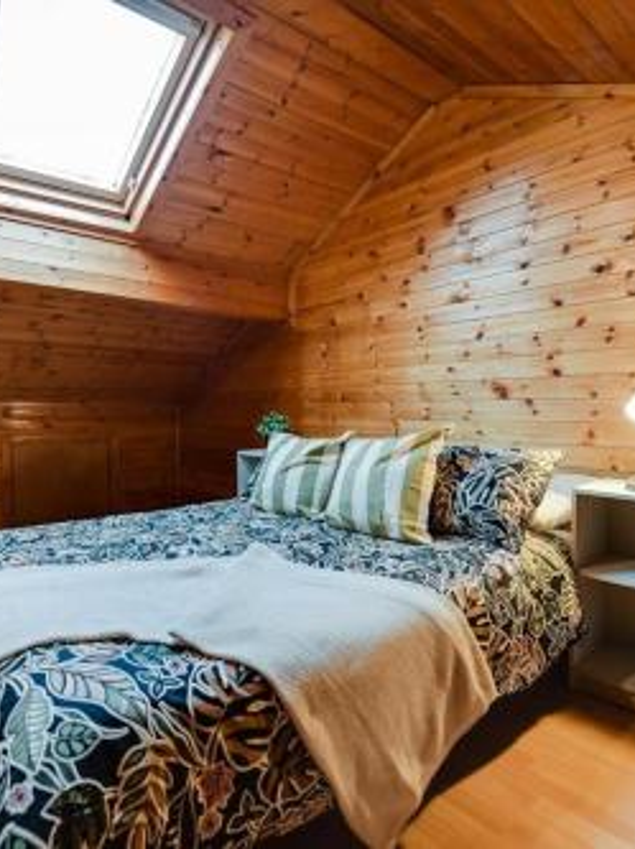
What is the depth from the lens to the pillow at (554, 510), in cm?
216.0
